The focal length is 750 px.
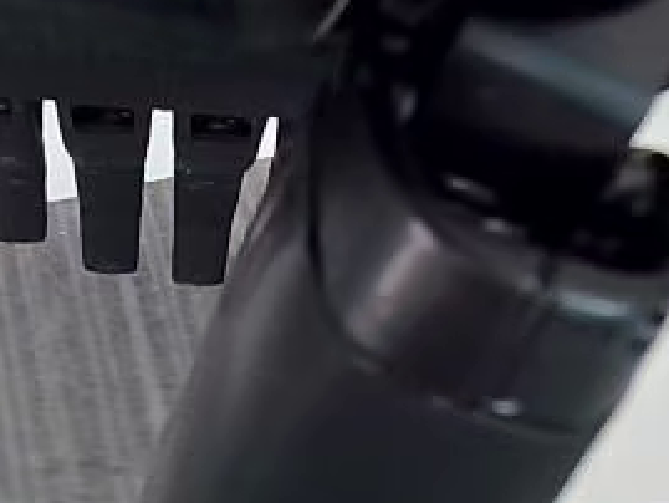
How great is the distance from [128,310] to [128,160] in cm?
57.6

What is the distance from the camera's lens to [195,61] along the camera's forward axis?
0.066 m

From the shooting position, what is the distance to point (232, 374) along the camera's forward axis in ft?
0.207

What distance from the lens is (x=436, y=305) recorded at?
5.5 cm

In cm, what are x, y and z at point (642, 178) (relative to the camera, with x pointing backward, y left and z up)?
(-6.3, -2.3, 0.6)

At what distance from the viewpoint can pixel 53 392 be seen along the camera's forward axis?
2.057 feet

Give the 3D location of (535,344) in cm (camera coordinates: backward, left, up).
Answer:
(-5.6, -1.4, -0.7)

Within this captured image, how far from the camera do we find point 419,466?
0.061m

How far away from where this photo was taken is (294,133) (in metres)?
0.067

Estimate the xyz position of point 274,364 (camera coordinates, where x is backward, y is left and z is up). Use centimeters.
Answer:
(-6.0, 0.5, -0.9)

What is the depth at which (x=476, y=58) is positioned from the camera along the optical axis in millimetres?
55

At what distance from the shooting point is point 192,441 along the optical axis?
0.067 meters

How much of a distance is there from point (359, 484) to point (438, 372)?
0.013 m

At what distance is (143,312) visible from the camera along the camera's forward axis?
0.673 meters
